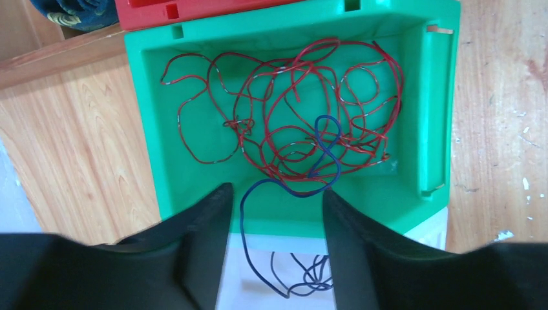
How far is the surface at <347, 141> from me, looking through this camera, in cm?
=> About 21.0 cm.
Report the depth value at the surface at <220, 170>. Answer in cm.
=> About 22.8 cm.
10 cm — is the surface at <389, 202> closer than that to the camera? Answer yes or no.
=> No.
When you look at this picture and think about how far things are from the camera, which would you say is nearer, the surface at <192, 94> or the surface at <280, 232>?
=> The surface at <280, 232>.
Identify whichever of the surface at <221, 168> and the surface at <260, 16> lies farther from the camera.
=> The surface at <221, 168>.
